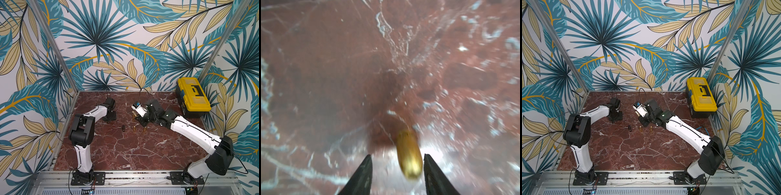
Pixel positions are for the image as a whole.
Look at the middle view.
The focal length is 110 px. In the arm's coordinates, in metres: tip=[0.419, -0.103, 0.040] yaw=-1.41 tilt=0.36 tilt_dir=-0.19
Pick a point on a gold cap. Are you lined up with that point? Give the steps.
Gold cap: at (408, 155)
Where the gripper would land: (396, 150)
Offset right in the image ≈ 0.005 m
Offset up in the image ≈ 0.015 m, after correcting for the viewing angle (in raw pixels, the point is below the landing spot)
Image right, in the arm's axes = (cos(yaw), sin(yaw)) = (cos(-1.41), sin(-1.41)) = (0.160, -0.987)
Image up, in the arm's axes = (-sin(yaw), cos(yaw)) = (0.987, 0.160)
Move = offset right · image right + offset up · image up = 0.005 · (0.160, -0.987) + 0.015 · (0.987, 0.160) = (0.016, -0.003) m
Goal = tip + move = (0.419, -0.103) + (0.016, -0.003) = (0.435, -0.106) m
Distance to move = √(0.016² + (-0.003)²) = 0.016 m
Lined up (within 0.02 m)? 0.016 < 0.02, so yes
